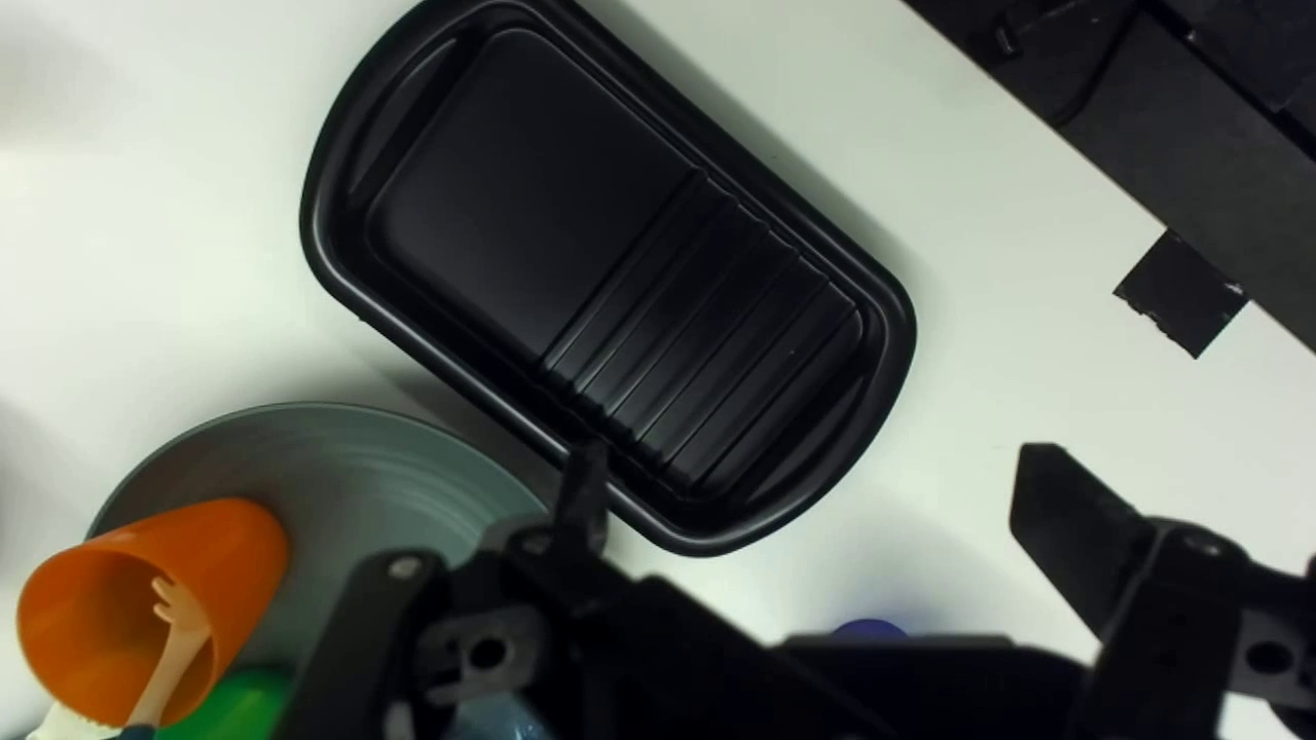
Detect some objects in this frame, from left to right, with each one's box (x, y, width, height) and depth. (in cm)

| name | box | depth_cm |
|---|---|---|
| orange cup | [17, 498, 271, 229] | 31.8 |
| gray plate | [90, 404, 455, 266] | 36.6 |
| black plastic tray | [301, 0, 613, 555] | 34.0 |

